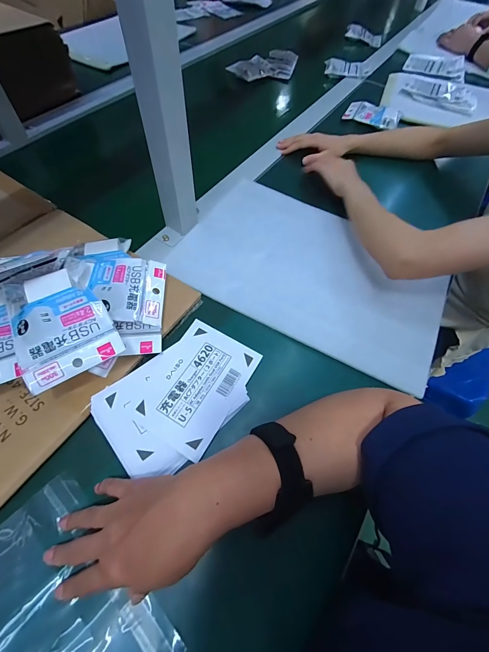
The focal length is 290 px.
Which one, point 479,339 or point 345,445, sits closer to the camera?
point 345,445

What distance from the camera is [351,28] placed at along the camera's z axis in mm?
1045

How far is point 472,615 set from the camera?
5.73 inches

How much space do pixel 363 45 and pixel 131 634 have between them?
1623 mm

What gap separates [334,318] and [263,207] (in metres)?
0.251

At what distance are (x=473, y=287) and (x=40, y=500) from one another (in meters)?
0.704

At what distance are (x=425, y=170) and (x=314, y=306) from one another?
476 millimetres

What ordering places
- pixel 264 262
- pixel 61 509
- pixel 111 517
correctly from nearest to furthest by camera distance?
pixel 111 517
pixel 61 509
pixel 264 262

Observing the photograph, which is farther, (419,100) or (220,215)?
(419,100)

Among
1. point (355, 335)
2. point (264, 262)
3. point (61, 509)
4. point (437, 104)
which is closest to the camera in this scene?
point (61, 509)

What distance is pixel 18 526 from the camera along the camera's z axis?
29.1 cm

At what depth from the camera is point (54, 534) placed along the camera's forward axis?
29.0cm

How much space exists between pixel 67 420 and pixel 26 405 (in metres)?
0.051

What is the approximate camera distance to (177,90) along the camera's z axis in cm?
34.1

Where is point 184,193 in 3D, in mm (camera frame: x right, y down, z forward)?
(-91, -199, 442)

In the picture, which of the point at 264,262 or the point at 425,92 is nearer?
the point at 264,262

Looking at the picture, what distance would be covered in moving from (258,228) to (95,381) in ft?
1.153

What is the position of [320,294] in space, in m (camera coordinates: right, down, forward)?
(0.117, -0.048, 0.456)

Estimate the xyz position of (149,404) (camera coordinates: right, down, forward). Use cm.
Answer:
(-11.1, 9.2, 34.5)

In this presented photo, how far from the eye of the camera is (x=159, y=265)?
410 millimetres

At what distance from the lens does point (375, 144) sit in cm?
62.2

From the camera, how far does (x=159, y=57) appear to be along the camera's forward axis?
30.0 centimetres

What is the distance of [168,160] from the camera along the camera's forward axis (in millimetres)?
387
